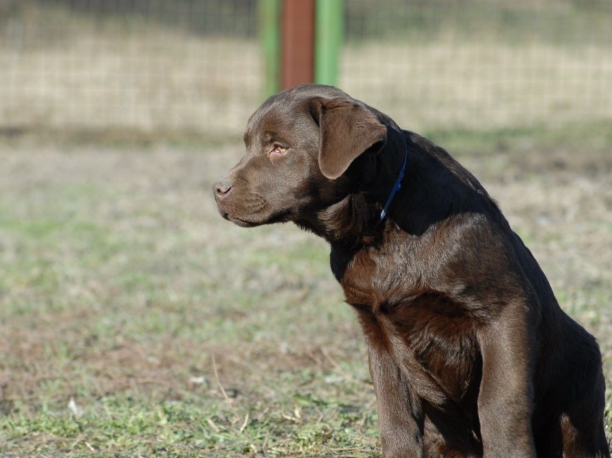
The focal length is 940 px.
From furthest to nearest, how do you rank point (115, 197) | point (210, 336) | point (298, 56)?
point (298, 56)
point (115, 197)
point (210, 336)

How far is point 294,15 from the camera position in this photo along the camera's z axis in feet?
34.9

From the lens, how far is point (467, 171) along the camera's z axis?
331 centimetres

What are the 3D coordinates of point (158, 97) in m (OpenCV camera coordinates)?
(-1.97, -1.77, 12.65)

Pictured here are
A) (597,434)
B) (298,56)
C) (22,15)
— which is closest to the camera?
(597,434)

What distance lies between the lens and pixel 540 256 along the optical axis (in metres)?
6.21

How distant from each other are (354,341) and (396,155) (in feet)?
6.82

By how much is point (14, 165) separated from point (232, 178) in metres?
7.62

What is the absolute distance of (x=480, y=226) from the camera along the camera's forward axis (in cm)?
308

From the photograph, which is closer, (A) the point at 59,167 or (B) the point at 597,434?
(B) the point at 597,434

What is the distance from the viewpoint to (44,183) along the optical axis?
371 inches

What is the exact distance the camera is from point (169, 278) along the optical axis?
6.23 metres

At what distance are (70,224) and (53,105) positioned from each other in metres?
5.53

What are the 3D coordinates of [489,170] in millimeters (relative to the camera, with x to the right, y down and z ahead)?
(1733, -556, 8873)

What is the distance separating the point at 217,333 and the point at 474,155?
5180mm

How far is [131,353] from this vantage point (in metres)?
4.96

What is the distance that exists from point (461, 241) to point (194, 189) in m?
6.10

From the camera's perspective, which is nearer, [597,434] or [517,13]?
[597,434]

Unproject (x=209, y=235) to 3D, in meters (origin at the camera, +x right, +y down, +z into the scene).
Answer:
(-0.74, 0.05, 7.23)

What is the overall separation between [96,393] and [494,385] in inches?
84.6

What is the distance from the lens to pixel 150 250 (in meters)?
7.00

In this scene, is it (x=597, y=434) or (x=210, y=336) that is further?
(x=210, y=336)

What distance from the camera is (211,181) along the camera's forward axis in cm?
918
